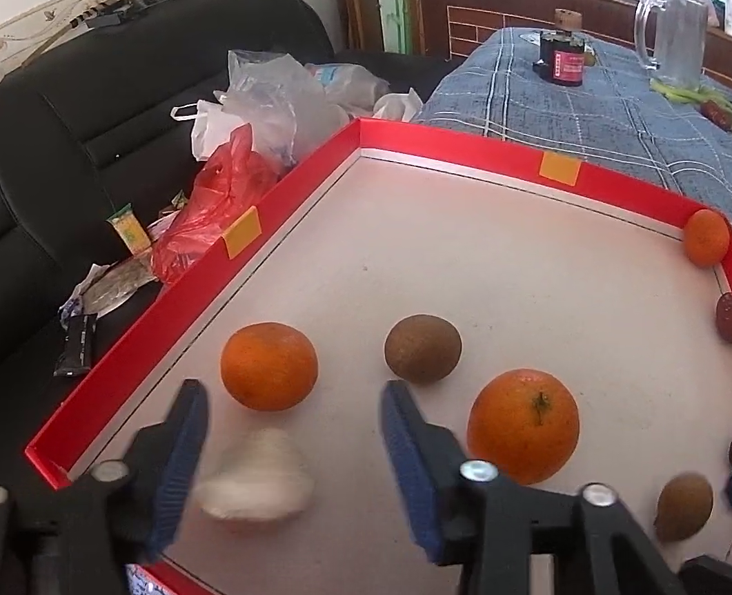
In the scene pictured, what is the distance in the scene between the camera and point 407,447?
0.304 ft

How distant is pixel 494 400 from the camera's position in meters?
0.113

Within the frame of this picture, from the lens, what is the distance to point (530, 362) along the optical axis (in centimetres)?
15.6

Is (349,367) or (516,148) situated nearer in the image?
(349,367)

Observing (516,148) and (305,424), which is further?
(516,148)

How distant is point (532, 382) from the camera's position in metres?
0.113

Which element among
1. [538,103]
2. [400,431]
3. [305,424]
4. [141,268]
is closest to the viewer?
[400,431]

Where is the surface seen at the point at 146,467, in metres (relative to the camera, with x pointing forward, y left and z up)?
(0.076, 0.045, -0.037)

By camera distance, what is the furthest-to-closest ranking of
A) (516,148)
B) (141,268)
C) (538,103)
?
(141,268) → (538,103) → (516,148)

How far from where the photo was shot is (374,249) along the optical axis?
20.2 centimetres

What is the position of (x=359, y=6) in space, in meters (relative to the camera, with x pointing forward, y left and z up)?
(1.246, -0.016, 1.013)

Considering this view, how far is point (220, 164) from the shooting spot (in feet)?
1.939

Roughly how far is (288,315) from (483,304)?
8.2 centimetres

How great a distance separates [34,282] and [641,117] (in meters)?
0.977

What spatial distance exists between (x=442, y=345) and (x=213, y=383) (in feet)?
0.268

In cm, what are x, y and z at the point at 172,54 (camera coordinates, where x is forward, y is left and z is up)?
(80.3, 43.2, 57.2)

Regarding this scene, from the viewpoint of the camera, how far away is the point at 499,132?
0.315m

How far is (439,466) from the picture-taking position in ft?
0.271

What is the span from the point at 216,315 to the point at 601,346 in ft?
0.536

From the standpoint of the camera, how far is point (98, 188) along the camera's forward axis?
2.345 ft

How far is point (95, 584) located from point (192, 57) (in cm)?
107.4

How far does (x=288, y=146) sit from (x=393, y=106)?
1.114ft
